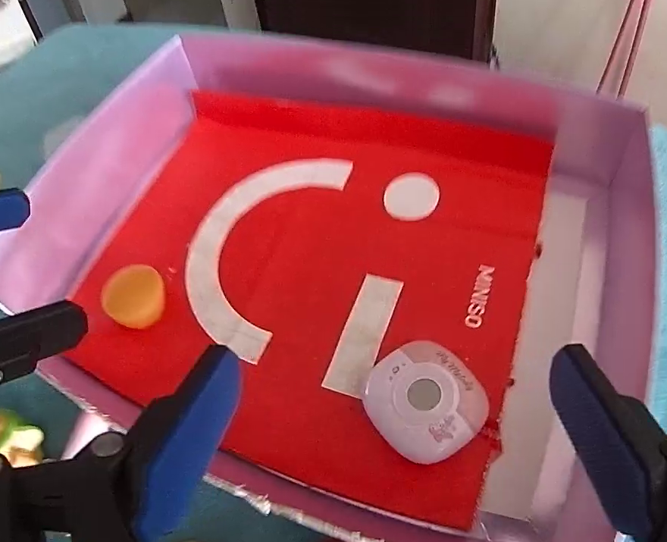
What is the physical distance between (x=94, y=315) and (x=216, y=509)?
13.6cm

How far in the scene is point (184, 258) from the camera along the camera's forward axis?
10.75 inches

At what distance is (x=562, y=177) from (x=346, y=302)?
153 millimetres

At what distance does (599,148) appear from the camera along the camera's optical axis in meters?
0.230

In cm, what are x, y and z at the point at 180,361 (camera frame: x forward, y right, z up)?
(23.7, -8.3, -4.9)

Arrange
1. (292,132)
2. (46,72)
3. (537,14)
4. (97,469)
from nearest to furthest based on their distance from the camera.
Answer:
(97,469) < (292,132) < (46,72) < (537,14)

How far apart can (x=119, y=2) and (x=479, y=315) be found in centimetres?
257.6

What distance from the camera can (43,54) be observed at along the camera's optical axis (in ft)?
1.641

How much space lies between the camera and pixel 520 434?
192 millimetres

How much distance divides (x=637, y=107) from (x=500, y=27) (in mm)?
1124

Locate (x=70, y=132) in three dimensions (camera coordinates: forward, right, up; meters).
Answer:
(0.375, -0.252, 0.122)

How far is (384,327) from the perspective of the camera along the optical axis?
0.757 feet

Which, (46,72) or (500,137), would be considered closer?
(500,137)

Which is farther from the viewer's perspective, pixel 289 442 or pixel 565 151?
pixel 565 151

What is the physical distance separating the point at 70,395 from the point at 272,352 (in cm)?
10.6

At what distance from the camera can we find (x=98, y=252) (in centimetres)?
28.3

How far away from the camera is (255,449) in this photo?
0.680ft

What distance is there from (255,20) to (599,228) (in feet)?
5.067

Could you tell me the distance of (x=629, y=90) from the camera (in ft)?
3.400

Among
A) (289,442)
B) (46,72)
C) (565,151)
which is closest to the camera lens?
(289,442)

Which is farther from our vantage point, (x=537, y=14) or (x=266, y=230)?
(x=537, y=14)

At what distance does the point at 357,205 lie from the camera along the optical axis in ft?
0.897

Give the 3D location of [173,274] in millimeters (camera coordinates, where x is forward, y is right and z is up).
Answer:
(268, -96, -4)
